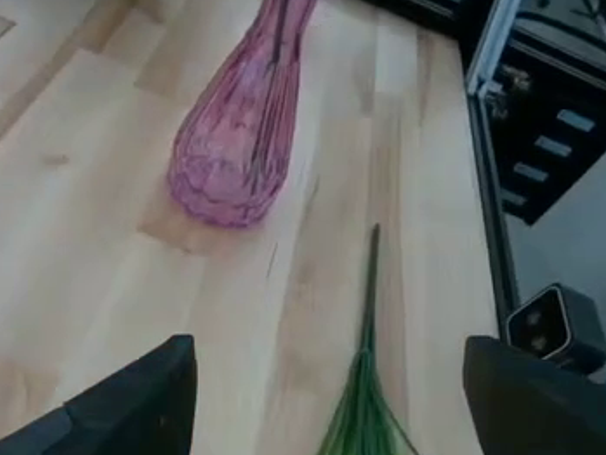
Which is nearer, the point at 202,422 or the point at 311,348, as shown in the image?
the point at 202,422

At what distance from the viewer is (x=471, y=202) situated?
44.0 cm

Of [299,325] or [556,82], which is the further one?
[556,82]

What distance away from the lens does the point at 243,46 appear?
0.934 ft

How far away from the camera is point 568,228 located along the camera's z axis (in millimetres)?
2122

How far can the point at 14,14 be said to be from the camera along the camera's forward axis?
388mm

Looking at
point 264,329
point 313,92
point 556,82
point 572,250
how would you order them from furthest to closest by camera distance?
1. point 572,250
2. point 556,82
3. point 313,92
4. point 264,329

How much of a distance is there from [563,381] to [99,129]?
31.9cm

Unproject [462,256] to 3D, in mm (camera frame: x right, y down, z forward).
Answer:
(110, 20, 393)

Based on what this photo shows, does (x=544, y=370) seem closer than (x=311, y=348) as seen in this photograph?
Yes

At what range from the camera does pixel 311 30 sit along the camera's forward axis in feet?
1.75

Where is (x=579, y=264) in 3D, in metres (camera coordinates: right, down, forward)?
(0.963, 0.133, 1.990)

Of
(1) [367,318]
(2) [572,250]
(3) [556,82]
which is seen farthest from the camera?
(2) [572,250]

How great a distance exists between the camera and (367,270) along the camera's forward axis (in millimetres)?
349

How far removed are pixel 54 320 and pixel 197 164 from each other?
11.1 cm

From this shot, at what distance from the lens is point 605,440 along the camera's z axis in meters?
0.07

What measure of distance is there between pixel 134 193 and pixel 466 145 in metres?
0.30

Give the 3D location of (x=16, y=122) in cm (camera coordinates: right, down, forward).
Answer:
(-16.6, -6.1, 32.3)

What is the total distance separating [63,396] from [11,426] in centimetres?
2.3

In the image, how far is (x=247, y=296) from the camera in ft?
0.99

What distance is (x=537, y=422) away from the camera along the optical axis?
0.08m

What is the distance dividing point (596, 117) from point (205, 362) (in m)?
0.59

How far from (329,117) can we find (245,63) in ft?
0.55
